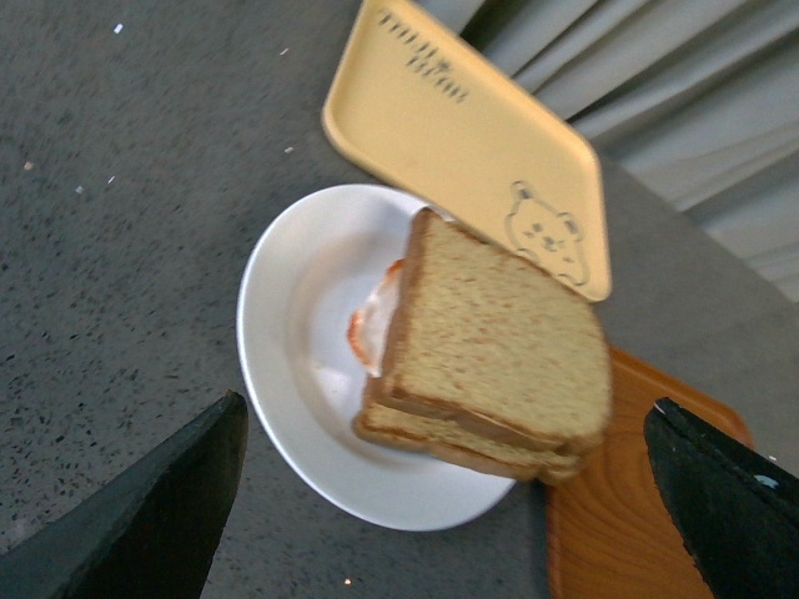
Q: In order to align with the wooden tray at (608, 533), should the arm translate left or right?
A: right
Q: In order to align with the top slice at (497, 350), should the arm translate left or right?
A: right
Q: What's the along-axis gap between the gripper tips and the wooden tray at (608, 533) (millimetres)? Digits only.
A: 144
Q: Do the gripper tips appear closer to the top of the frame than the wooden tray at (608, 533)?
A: yes
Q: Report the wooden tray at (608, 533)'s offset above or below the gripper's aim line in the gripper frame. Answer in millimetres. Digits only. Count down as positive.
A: 244
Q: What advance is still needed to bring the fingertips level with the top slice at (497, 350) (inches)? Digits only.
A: 5.6
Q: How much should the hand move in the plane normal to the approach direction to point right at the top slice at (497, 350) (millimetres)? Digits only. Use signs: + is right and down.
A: [44, 85]
